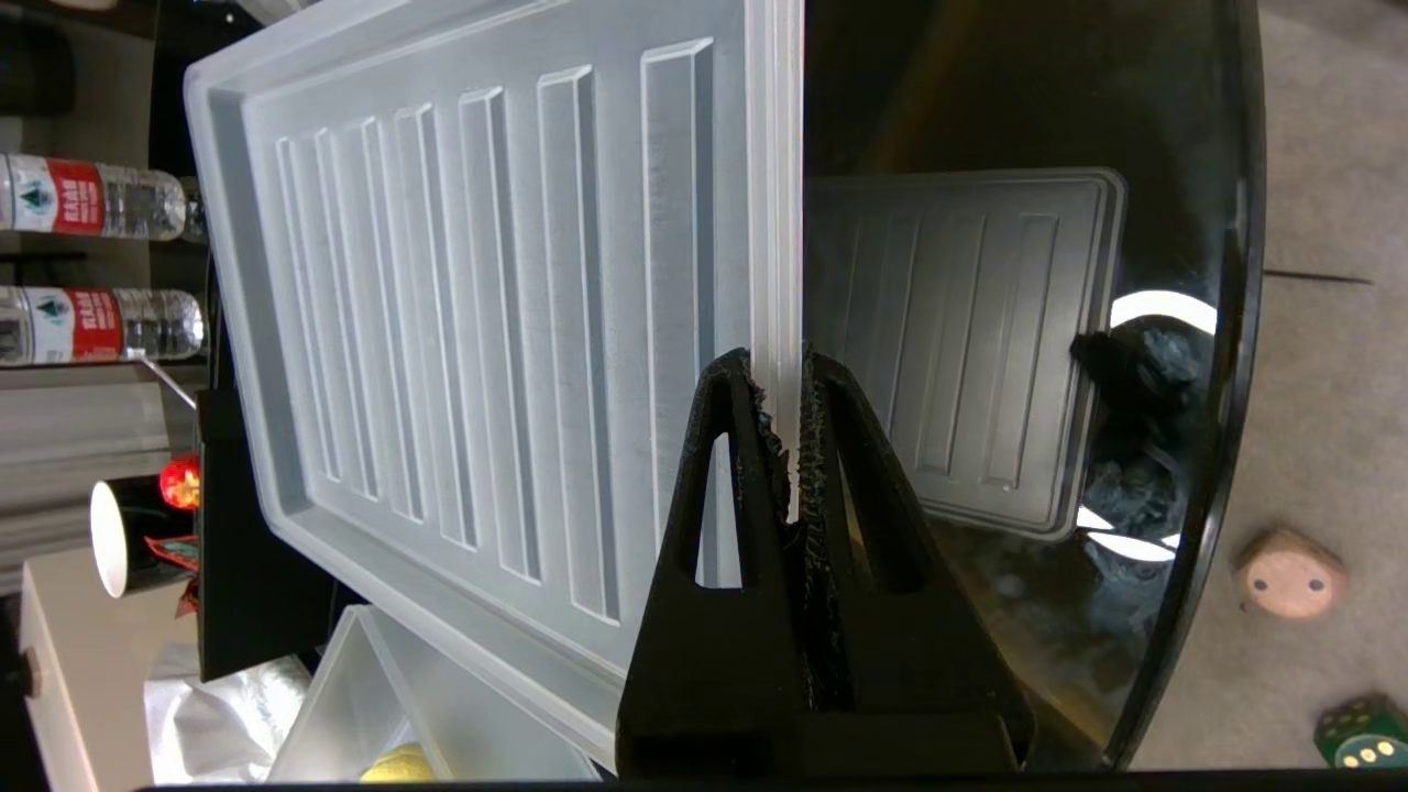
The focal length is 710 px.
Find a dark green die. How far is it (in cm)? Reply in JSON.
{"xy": [1364, 734], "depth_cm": 47.2}
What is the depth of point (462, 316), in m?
0.221
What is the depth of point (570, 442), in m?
0.204
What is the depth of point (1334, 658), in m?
0.479
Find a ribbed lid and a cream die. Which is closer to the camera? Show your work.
Ribbed lid: at (463, 319), depth: about 22.1 cm
Cream die: at (1288, 573), depth: about 47.5 cm
Comparison: 22.1 < 47.5
Closer to the camera: ribbed lid
